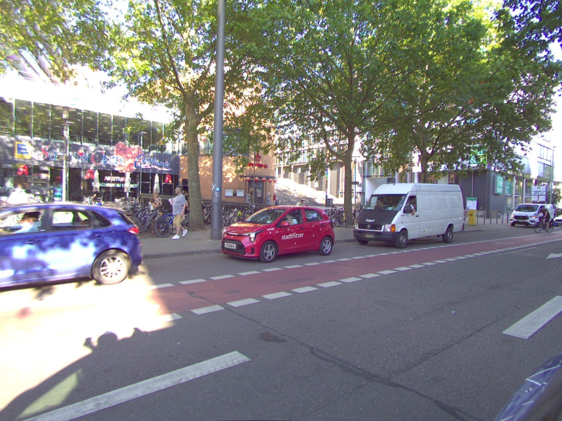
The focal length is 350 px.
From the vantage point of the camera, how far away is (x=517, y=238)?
17.7 meters

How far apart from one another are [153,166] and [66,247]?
37.6 metres

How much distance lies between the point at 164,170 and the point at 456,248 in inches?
1415

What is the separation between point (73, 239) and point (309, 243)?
6.22 metres

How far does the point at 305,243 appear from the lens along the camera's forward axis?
33.1 feet

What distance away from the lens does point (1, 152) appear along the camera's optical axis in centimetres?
3116

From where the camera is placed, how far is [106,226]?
6265 mm

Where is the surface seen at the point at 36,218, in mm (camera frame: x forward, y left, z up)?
(5853, 4309, -136)

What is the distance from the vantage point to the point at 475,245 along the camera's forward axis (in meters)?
14.2

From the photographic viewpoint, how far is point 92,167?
120ft

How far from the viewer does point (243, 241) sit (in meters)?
8.90

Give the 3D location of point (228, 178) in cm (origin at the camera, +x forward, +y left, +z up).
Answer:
(4214, 642, 380)

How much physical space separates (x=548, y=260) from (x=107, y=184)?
3845 cm

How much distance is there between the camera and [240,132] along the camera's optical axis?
16.2 metres

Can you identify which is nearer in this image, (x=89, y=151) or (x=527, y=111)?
(x=527, y=111)

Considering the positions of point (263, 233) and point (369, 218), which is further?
point (369, 218)

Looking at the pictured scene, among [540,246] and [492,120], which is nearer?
[540,246]

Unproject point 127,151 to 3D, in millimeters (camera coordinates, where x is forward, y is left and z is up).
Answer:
(38898, 17631, 6543)

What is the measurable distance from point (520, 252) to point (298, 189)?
58.1m

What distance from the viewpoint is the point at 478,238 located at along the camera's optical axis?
58.4 ft

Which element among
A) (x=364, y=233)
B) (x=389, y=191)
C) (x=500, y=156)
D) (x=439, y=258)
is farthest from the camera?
(x=500, y=156)

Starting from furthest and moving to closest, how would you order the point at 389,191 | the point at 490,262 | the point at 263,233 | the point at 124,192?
the point at 124,192 > the point at 389,191 > the point at 490,262 > the point at 263,233

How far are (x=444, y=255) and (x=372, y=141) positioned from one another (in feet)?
57.5
